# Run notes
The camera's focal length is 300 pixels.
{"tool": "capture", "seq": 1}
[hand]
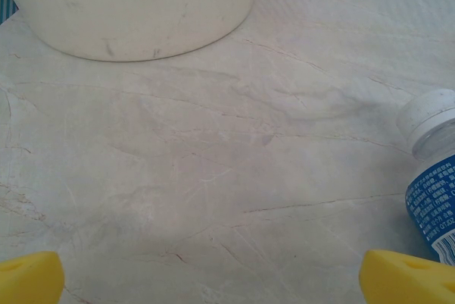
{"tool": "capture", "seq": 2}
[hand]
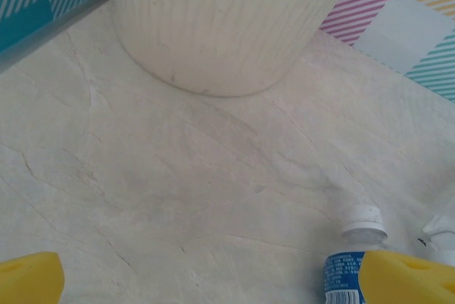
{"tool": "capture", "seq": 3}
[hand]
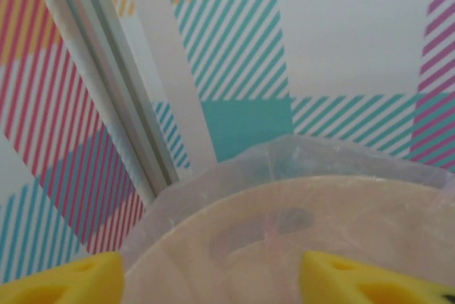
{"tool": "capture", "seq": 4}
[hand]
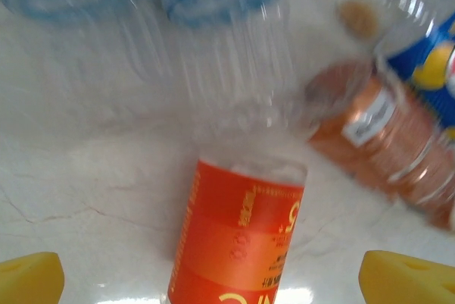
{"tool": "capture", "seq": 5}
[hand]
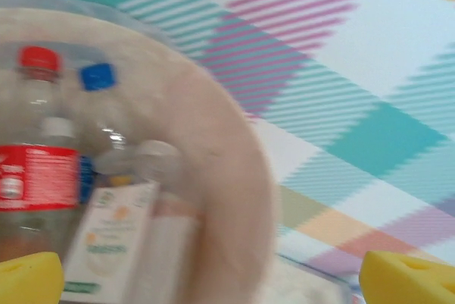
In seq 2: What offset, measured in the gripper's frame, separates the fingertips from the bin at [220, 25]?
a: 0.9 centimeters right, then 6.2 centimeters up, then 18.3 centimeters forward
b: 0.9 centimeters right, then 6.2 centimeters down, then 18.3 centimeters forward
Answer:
a: 0.9 centimeters right, then 6.2 centimeters up, then 18.3 centimeters forward
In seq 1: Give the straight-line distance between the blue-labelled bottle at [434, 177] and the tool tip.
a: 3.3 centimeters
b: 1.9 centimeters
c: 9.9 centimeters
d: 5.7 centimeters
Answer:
c: 9.9 centimeters
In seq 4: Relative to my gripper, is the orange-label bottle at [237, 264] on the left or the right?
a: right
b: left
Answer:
a: right
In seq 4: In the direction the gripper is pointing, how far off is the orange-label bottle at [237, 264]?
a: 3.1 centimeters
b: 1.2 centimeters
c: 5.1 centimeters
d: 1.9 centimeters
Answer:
a: 3.1 centimeters
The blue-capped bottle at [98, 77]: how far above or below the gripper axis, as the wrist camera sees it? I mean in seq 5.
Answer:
2.0 centimeters up
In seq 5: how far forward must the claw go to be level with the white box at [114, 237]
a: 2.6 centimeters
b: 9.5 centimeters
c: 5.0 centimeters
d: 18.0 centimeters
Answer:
b: 9.5 centimeters
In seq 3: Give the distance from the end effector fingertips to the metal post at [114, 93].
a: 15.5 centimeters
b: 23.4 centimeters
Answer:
b: 23.4 centimeters
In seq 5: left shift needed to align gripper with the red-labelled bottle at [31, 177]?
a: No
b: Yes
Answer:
b: Yes
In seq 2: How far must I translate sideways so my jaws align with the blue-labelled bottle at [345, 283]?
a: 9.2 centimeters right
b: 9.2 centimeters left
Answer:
a: 9.2 centimeters right
